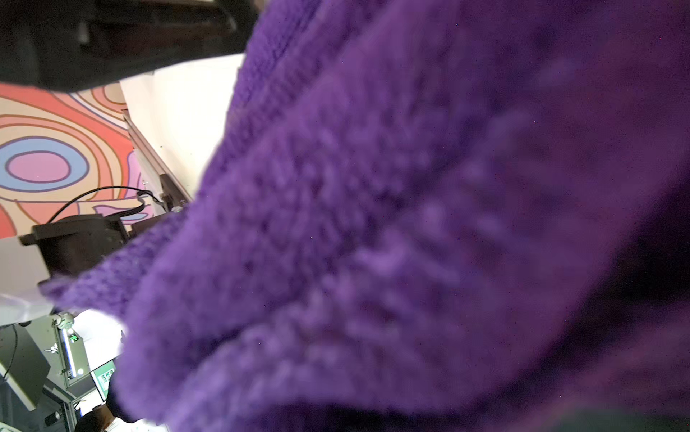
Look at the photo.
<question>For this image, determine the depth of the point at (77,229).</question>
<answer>Around 26 centimetres.</answer>
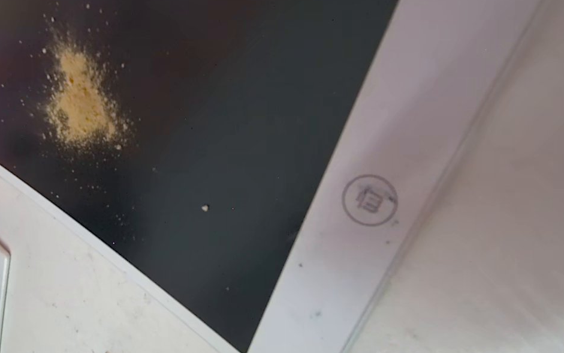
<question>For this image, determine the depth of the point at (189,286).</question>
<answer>Around 16 centimetres.</answer>
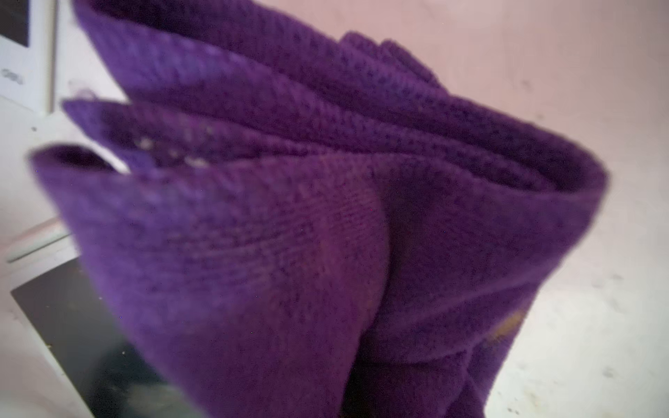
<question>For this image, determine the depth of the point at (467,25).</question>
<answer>Around 9 centimetres.</answer>
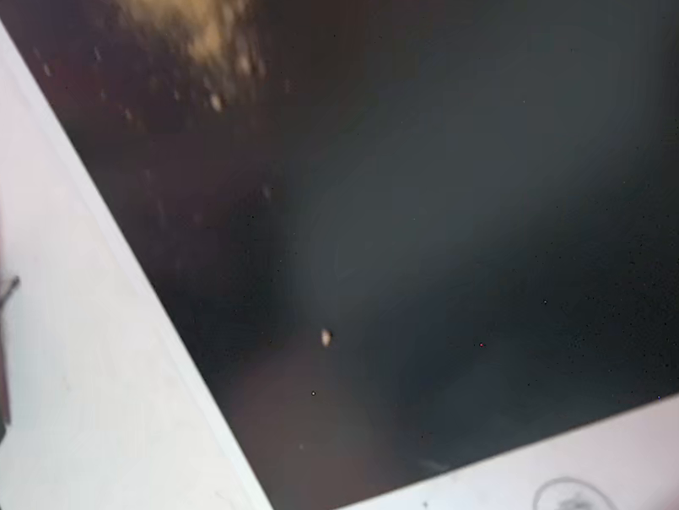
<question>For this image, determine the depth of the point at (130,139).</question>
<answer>Around 14 centimetres.</answer>
